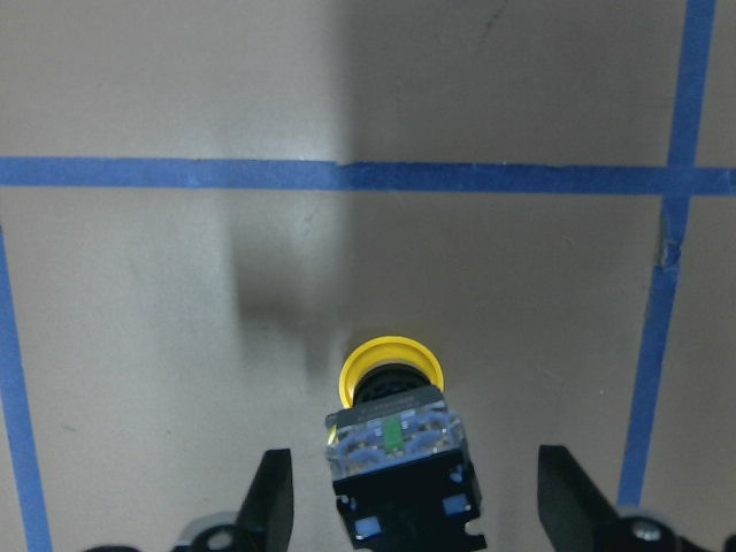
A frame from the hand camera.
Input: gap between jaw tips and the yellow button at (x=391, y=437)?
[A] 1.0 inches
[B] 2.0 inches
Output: A
